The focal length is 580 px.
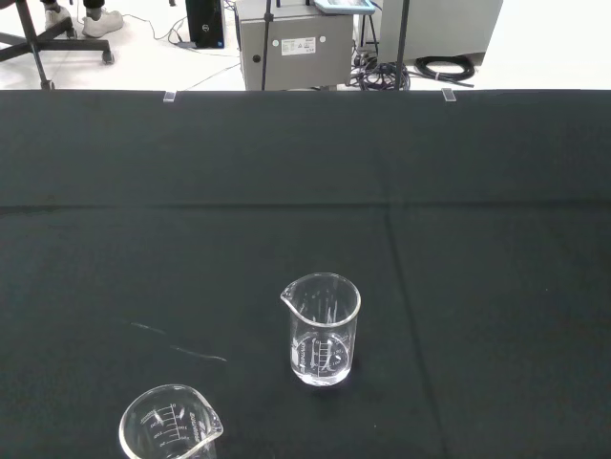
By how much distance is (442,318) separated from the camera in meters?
0.652

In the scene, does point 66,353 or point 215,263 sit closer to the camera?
point 66,353

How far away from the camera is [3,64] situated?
265.2 cm

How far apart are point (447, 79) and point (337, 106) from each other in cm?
162.6

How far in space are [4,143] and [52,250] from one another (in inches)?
10.71

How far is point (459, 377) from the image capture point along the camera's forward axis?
1.952ft

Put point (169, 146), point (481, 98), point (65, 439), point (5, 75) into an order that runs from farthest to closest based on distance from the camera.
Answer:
point (5, 75)
point (481, 98)
point (169, 146)
point (65, 439)

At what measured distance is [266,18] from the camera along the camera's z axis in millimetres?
2130

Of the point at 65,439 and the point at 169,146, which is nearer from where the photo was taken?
the point at 65,439

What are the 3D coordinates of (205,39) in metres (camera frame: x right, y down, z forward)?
(-0.494, -0.921, 2.831)

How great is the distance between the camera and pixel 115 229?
0.750 meters

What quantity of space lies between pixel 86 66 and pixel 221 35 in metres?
0.637

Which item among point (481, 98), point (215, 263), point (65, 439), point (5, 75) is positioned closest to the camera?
point (65, 439)

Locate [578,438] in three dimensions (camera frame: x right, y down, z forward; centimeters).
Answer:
(25.1, 19.4, 54.9)

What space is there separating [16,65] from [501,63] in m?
2.144

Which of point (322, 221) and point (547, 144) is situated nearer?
point (322, 221)

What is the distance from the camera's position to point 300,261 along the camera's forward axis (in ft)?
2.347

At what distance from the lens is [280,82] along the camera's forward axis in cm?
230.7

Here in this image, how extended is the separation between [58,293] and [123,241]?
0.102 m

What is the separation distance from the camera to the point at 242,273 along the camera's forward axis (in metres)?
0.695

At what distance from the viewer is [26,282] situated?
26.59 inches

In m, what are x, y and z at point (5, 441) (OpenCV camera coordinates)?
(-0.272, 0.190, 0.529)

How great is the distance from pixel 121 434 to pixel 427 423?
0.280 meters
